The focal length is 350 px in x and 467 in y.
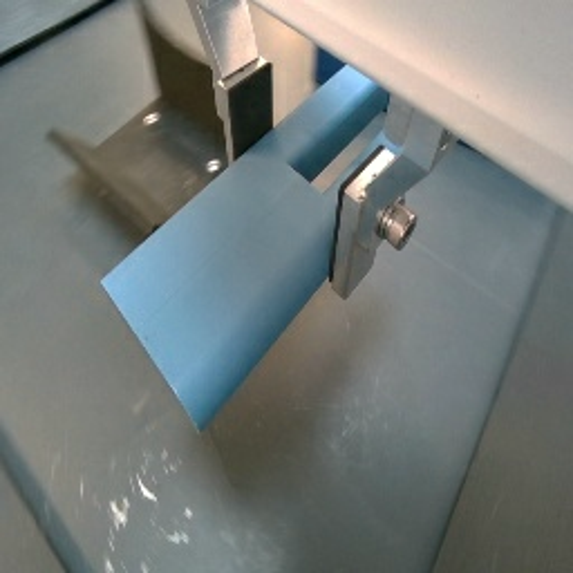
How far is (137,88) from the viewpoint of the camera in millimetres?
348

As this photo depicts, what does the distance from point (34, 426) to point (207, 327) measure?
15.6cm

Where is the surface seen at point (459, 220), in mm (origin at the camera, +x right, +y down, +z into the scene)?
(140, -39, 270)

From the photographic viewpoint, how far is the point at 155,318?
0.116 meters

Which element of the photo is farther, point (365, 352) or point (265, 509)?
point (365, 352)

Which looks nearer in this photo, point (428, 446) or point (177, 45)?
point (428, 446)

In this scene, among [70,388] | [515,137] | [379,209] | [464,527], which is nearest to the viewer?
[515,137]

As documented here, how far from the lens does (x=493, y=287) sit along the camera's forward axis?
0.798ft

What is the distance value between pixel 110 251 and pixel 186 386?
0.183 meters

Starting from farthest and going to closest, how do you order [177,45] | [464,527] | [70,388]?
[177,45] → [70,388] → [464,527]

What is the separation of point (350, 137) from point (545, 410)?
0.475 feet

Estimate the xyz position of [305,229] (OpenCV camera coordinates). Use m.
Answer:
(0.010, -0.016, 0.133)

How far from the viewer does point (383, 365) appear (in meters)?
0.218

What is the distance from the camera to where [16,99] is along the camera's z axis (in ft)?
1.116

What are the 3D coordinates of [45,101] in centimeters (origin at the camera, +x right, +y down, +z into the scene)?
(-23.0, -13.6, 33.9)

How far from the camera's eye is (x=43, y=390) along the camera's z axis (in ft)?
0.692

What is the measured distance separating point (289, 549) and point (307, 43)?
0.368 meters

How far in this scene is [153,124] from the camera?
30.8 cm

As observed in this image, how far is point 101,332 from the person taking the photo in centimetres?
22.8

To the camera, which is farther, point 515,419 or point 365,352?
point 365,352

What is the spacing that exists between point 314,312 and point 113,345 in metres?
0.132

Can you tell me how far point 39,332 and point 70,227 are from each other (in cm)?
7.0

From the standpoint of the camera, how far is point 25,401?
20.8 cm
